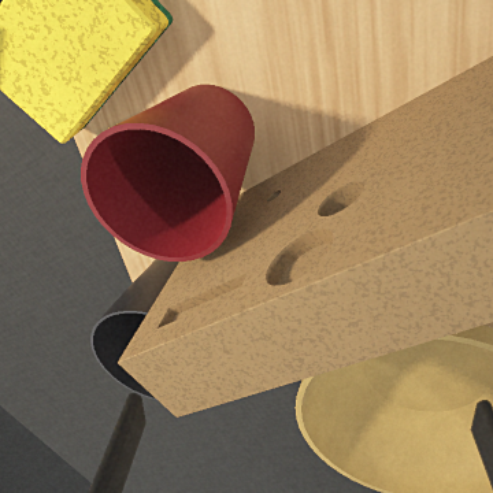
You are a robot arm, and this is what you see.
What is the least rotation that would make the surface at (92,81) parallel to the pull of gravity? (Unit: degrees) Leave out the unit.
90
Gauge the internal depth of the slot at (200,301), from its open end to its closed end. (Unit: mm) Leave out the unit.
6
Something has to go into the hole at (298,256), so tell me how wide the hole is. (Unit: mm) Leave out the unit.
36
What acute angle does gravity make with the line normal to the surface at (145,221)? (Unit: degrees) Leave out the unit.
82
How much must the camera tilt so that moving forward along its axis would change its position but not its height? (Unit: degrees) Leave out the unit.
50
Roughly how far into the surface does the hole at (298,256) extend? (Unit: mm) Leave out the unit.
9
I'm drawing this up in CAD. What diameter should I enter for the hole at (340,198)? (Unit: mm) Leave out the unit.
27
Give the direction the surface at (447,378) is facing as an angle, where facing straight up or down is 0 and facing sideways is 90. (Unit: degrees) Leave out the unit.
0
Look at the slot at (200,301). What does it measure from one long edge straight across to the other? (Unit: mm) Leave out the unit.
16
